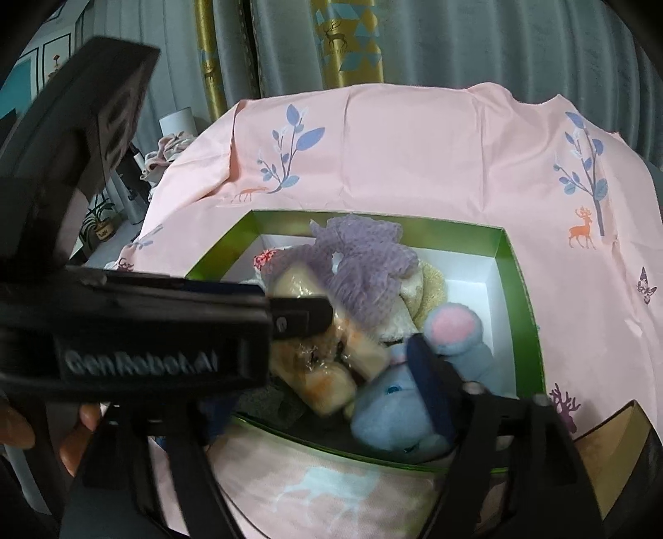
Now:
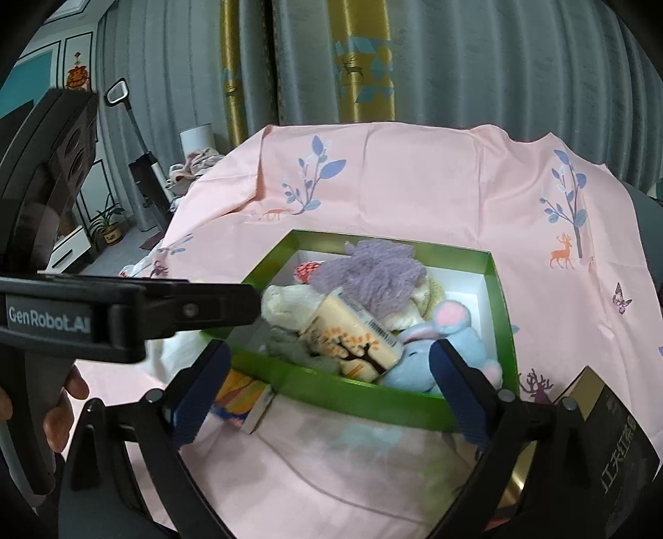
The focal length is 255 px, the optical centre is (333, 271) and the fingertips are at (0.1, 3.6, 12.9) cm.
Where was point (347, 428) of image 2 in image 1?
[309, 471]
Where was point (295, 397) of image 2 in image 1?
[246, 424]
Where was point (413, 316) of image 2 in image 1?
[400, 322]
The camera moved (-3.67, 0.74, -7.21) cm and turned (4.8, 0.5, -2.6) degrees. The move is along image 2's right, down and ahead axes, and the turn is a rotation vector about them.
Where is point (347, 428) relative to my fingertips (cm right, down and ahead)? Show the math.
Same point in image 1: (309, 471)
Lens distortion: too large to triangulate
Estimated depth ≈ 19.4 cm
Right of the camera ≈ 1.3 cm
Down from the camera ≈ 13.9 cm
Offset = (right, down, depth) − fingertips = (1.3, 13.9, 19.4) − (0.1, 3.6, 12.9) = (1.2, 10.3, 6.5) cm
Between the fingers? no
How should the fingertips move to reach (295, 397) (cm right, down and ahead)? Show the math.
Same point in image 1: (246, 424)
Lens distortion: too large to triangulate
Estimated depth ≈ 21.5 cm
Right of the camera ≈ -3.5 cm
Down from the camera ≈ 11.8 cm
Offset = (right, down, depth) − fingertips = (-3.5, 11.8, 21.5) − (0.1, 3.6, 12.9) = (-3.6, 8.2, 8.6) cm
Between the fingers? no
